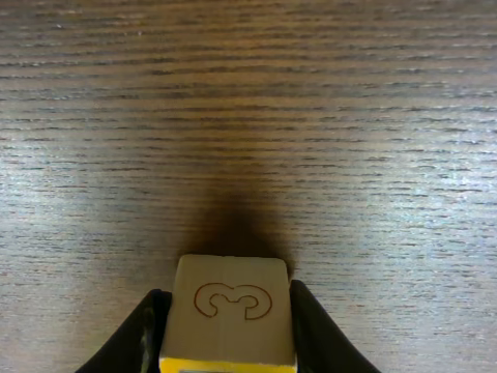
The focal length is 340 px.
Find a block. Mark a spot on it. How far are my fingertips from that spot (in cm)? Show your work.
Where the fingertips would meet: pixel (214, 306), depth ≈ 9.5 cm
Block: pixel (228, 332), depth ≈ 7.5 cm
Forward = object depth − fingertip depth = 7.5 − 9.5 = -2.0 cm
Right of the fingertips ≈ 0.3 cm
Down from the fingertips ≈ -0.1 cm
Distance = √(forward² + right² + down²) = √((-2.0)² + 0.3² + (-0.1)²) = 2.0 cm
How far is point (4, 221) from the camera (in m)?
0.093
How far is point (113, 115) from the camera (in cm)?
7.2
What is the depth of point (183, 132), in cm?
7.3
